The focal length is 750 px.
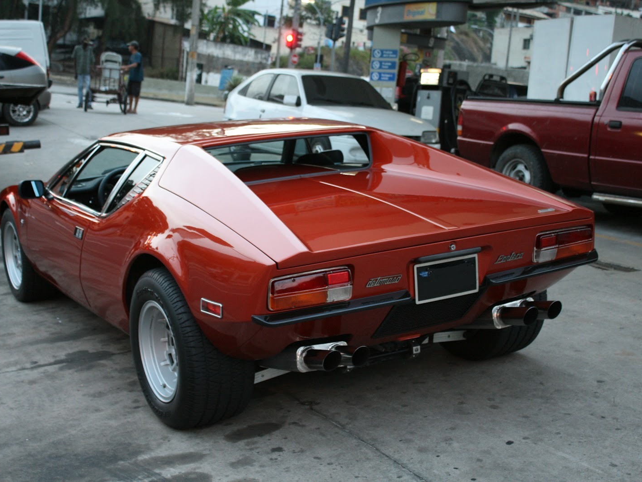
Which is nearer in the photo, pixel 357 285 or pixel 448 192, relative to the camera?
pixel 357 285

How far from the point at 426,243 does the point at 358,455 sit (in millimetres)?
920

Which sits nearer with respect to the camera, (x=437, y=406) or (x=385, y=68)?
(x=437, y=406)

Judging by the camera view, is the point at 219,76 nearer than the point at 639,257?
No

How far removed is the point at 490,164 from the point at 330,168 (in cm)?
512

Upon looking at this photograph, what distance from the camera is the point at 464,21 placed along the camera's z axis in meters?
17.1

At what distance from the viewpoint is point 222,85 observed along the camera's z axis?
3919 centimetres

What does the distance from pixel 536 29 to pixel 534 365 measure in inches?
434

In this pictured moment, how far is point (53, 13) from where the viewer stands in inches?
1685

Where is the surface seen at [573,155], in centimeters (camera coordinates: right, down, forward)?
(266, -90, 789)

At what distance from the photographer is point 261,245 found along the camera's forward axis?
9.42 feet

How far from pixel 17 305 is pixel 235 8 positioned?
58.3 m

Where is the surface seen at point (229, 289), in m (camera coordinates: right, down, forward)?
(-0.35, 0.19, 2.87)

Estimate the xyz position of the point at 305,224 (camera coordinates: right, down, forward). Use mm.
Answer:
(-67, -69, 3179)

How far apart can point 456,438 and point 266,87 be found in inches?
349

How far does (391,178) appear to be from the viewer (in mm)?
4099

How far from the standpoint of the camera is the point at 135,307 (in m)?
3.44

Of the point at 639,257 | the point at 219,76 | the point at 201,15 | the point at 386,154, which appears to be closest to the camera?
the point at 386,154

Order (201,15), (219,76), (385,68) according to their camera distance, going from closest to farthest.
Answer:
(385,68)
(219,76)
(201,15)

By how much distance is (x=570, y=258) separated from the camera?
12.0 feet

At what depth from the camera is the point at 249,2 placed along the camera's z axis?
66.6 metres

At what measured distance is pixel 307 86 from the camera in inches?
422

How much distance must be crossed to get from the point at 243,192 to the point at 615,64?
5810 mm
